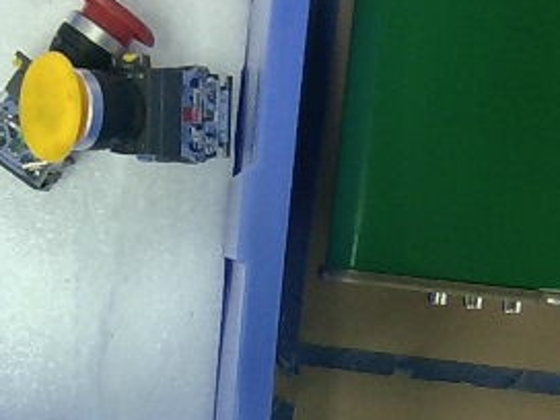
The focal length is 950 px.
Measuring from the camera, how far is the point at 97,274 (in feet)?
1.290

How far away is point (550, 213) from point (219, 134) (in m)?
0.127

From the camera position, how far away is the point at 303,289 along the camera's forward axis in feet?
1.403

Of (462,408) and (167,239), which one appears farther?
(462,408)

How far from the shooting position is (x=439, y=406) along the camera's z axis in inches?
17.05

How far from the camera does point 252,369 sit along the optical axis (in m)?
0.298

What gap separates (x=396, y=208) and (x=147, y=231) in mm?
104

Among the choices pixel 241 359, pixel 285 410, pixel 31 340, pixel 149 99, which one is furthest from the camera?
pixel 285 410

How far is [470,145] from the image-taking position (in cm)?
36.6

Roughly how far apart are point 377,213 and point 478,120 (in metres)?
0.050

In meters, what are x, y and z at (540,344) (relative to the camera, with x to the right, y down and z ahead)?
(0.115, 0.061, 0.437)

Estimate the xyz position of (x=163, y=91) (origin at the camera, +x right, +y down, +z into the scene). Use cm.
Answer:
(-4.3, -4.4, 35.7)

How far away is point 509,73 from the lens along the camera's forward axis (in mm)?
368

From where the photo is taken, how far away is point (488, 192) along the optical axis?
14.39 inches

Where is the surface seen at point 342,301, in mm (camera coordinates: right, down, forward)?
(28, 41, 429)

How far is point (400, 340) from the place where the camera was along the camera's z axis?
432 millimetres

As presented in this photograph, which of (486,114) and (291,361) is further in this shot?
(291,361)

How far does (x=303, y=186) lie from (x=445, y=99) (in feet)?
0.277

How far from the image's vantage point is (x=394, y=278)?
36.2 centimetres

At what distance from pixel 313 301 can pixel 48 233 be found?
0.399 ft

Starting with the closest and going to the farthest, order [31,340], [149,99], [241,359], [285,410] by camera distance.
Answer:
1. [241,359]
2. [149,99]
3. [31,340]
4. [285,410]

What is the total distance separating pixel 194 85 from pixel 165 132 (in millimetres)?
22

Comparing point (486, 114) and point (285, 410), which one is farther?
point (285, 410)
